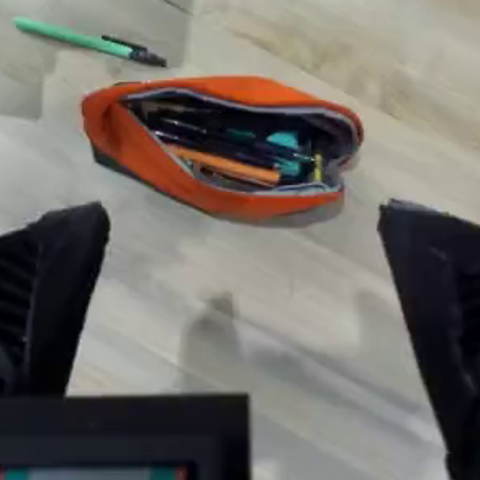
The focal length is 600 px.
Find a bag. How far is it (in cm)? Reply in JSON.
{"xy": [238, 144], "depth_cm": 50.4}
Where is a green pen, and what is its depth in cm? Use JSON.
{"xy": [107, 45], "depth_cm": 54.6}
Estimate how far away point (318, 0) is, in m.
0.572
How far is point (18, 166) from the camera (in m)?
0.528
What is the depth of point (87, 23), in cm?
56.0
